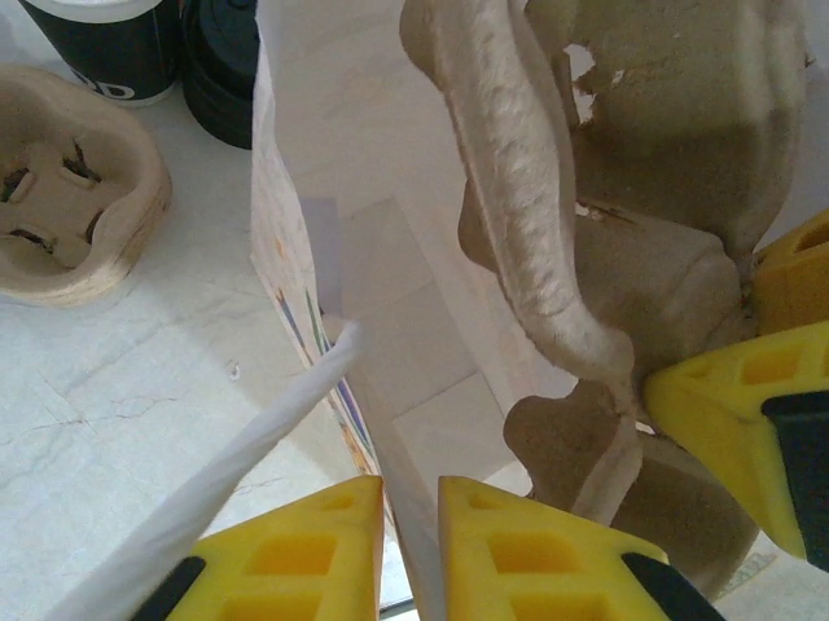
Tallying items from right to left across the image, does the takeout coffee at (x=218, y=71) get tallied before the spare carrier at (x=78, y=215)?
yes
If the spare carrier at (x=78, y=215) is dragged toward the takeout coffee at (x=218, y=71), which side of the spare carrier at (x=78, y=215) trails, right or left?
left
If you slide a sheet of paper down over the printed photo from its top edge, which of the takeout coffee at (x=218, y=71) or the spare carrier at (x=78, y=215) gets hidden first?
the takeout coffee
